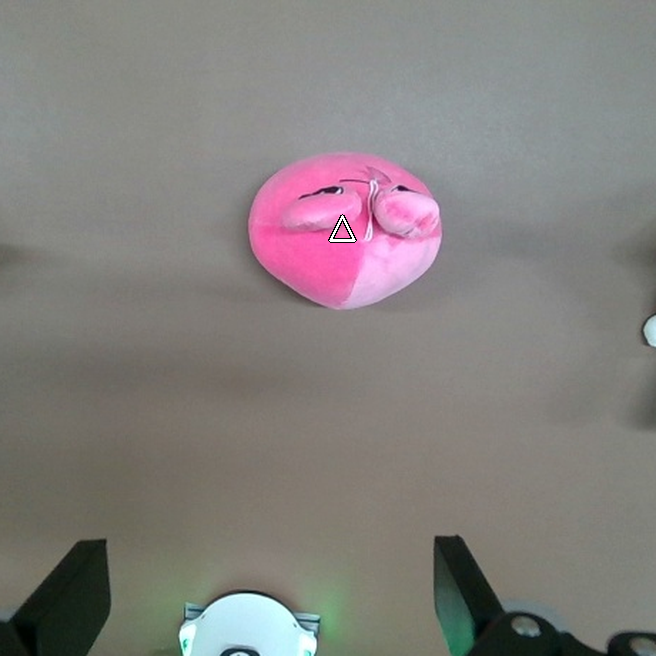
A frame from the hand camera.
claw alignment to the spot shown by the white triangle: Right: 4 centimeters and up: 12 centimeters.
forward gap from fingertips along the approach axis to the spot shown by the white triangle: 32 centimeters.
